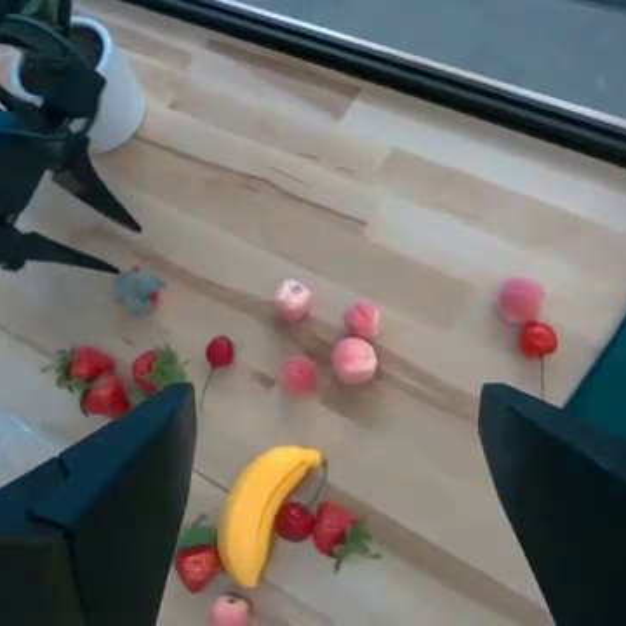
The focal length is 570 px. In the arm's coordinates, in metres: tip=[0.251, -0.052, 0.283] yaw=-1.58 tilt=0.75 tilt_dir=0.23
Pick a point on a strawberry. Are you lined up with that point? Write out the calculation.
Strawberry: at (343, 538)
Spot straight below the gripper: (413, 493)
Offset right in the picture ≈ -0.044 m
Offset up in the picture ≈ -0.028 m
Picture right, in the arm's axes = (cos(yaw), sin(yaw)) = (cos(-1.58), sin(-1.58)) = (-0.009, -1.000)
Picture up, in the arm's axes = (-sin(yaw), cos(yaw)) = (1.000, -0.009)
Move = offset right * picture right + offset up * picture up = -0.044 * (-0.009, -1.000) + (-0.028) * (1.000, -0.009) = (-0.028, 0.044) m
New position = tip + move = (0.251, -0.052) + (-0.028, 0.044) = (0.223, -0.008) m
Distance to move = sqrt((-0.028)^2 + 0.044^2) = 0.052 m
Lined up (within 0.02 m)? 0.052 >= 0.02, so no
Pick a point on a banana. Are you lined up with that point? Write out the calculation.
Banana: at (273, 475)
Spot straight below the gripper: (413, 493)
Offset right in the picture ≈ -0.088 m
Offset up in the picture ≈ 0.010 m
Picture right, in the arm's axes = (cos(yaw), sin(yaw)) = (cos(-1.58), sin(-1.58)) = (-0.009, -1.000)
Picture up, in the arm's axes = (-sin(yaw), cos(yaw)) = (1.000, -0.009)
Move = offset right * picture right + offset up * picture up = -0.088 * (-0.009, -1.000) + 0.010 * (1.000, -0.009) = (0.011, 0.088) m
New position = tip + move = (0.251, -0.052) + (0.011, 0.088) = (0.262, 0.036) m
Distance to move = sqrt(0.011^2 + 0.088^2) = 0.089 m
Lined up (within 0.02 m)? 0.089 >= 0.02, so no
